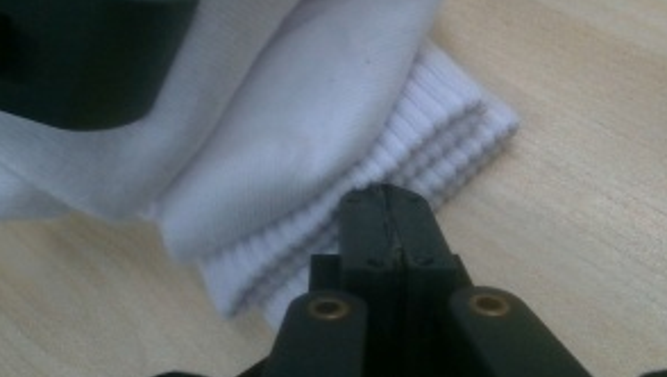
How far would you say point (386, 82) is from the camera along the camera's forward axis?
94 millimetres

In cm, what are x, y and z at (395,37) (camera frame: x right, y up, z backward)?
(1.2, 2.9, -9.6)

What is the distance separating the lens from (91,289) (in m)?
0.13

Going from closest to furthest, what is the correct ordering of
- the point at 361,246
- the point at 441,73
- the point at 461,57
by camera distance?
the point at 361,246
the point at 441,73
the point at 461,57

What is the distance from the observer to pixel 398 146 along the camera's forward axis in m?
0.09

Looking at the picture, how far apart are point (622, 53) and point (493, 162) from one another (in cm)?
3.8

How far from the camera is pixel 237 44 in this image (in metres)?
0.09

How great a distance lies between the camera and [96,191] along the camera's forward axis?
0.09m

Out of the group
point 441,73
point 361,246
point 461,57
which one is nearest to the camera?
point 361,246

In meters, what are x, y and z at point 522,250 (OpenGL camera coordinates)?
(0.042, -0.014, -0.109)

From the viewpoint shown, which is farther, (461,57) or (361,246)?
(461,57)

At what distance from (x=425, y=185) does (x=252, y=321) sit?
2.06 inches

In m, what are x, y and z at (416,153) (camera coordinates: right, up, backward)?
(0.016, 0.007, -0.095)

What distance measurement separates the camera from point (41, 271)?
0.14 metres

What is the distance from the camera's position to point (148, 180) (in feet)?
0.32

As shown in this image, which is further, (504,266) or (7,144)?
(504,266)

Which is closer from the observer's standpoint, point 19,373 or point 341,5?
point 341,5

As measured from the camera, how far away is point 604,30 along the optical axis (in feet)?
0.37

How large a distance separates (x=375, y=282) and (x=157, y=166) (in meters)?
0.05

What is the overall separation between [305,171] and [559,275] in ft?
0.20

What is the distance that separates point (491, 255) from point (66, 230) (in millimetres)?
114

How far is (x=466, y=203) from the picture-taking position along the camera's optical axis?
0.11 metres
